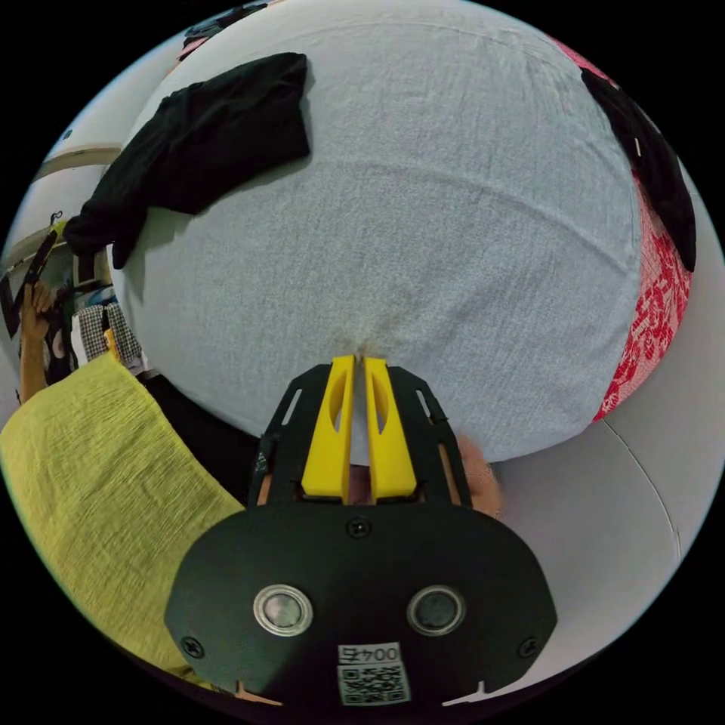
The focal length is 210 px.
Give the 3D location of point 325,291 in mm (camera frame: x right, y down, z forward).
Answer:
(-33, -69, 180)

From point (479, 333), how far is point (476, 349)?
0.01 meters

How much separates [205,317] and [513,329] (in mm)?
342

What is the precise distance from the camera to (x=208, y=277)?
198mm

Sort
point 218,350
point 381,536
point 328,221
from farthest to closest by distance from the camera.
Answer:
1. point 218,350
2. point 328,221
3. point 381,536

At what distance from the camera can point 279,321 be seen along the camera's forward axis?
201mm

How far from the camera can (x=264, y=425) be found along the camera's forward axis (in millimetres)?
268

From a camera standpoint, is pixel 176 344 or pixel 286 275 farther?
pixel 176 344

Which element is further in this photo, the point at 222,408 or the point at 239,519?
the point at 222,408

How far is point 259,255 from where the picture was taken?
177mm

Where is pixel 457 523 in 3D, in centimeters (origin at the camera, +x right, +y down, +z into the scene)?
(2.6, 4.2, 4.4)

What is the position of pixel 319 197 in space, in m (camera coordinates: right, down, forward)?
(-0.037, -0.150, 0.146)

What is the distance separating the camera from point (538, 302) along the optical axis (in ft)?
0.46

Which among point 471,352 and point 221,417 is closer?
point 471,352

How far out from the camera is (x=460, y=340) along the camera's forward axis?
17.2cm

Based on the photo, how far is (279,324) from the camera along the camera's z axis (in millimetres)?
203

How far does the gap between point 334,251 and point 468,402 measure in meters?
0.19

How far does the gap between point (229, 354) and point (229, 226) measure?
0.15 metres

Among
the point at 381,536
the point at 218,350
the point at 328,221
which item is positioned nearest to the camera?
the point at 381,536

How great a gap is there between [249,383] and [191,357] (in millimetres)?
121

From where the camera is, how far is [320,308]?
0.19 meters

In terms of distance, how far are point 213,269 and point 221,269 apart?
0.051 feet

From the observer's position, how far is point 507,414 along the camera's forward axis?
0.615 ft
